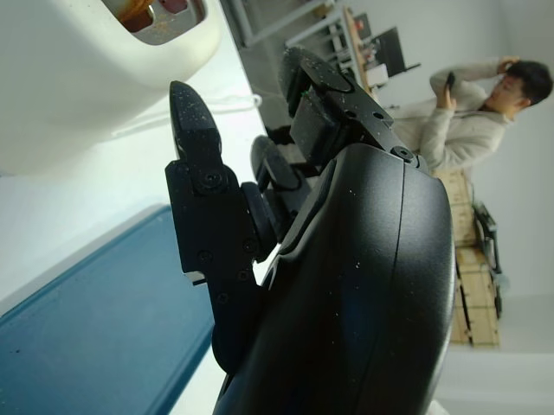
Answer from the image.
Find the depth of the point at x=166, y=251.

Around 0.278 metres.

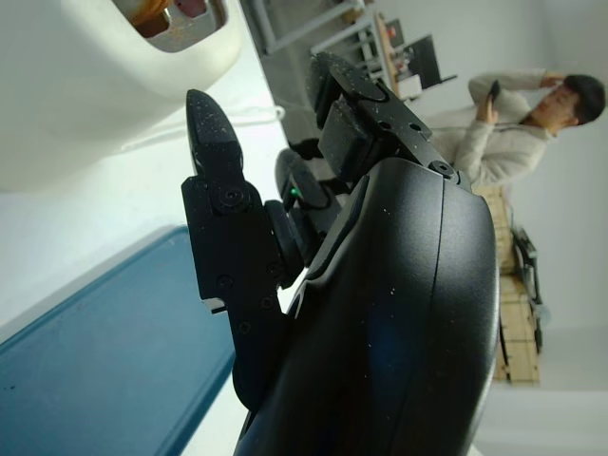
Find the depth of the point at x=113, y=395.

Around 0.212 metres.

